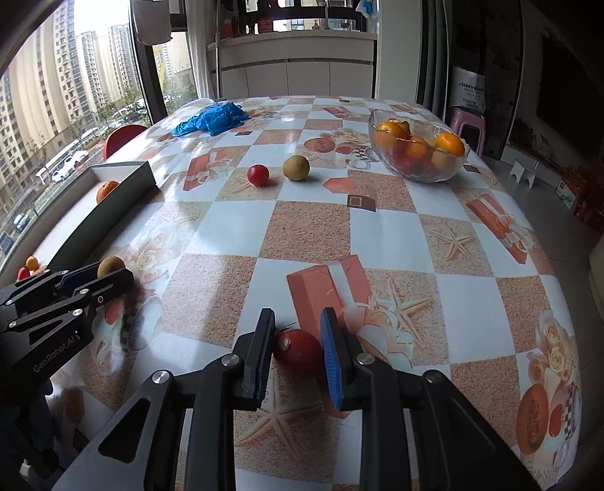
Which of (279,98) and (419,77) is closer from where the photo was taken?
(279,98)

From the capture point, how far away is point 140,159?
330 mm

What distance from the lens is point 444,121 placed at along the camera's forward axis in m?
1.114

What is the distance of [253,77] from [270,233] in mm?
1640

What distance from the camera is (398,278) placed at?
0.145 metres

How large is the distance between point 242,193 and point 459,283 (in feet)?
0.669

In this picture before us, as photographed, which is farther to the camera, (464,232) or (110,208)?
(110,208)

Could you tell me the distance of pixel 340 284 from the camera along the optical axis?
145 millimetres

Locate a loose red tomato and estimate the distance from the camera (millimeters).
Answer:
[258,175], 211 millimeters

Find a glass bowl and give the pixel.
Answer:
(417,151)

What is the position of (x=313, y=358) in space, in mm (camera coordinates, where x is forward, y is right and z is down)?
(102, 8, 47)

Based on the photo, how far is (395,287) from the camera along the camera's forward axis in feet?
0.460

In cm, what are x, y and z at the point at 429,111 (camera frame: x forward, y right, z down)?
(44.1, 34.5, -38.2)

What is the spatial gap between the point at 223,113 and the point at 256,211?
29.3 cm

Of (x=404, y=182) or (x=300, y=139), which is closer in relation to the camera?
(x=404, y=182)

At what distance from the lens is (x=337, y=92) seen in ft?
4.133

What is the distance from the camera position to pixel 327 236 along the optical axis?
17.2 centimetres

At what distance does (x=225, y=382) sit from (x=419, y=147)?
0.754ft

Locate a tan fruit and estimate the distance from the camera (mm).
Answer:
(296, 167), 208 mm

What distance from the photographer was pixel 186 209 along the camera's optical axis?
20.6 centimetres
